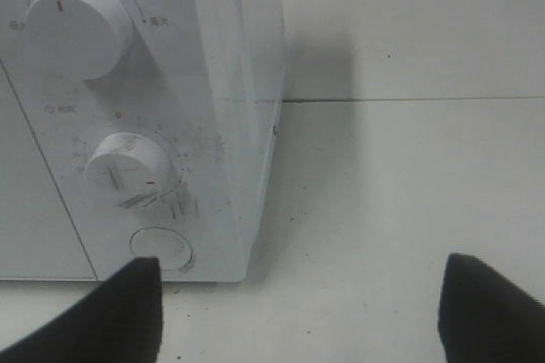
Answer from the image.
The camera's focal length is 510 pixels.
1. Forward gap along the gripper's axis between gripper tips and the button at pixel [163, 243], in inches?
About 6.1 in along the axis.
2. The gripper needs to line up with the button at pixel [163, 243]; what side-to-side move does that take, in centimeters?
7.5 cm to the left, approximately.
